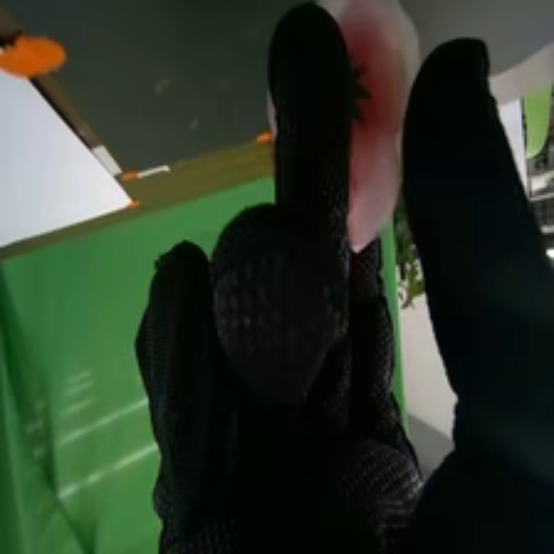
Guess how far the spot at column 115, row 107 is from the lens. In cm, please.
The camera is 13.7cm from the spot at column 115, row 107.

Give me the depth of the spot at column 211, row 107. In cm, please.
16.6cm, roughly.

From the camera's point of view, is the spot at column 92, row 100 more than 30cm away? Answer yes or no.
No

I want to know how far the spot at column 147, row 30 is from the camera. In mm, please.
Roughly 104mm from the viewpoint.

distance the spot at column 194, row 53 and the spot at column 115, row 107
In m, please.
Looks like 0.047m.

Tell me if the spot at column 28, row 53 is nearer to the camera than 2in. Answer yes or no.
No

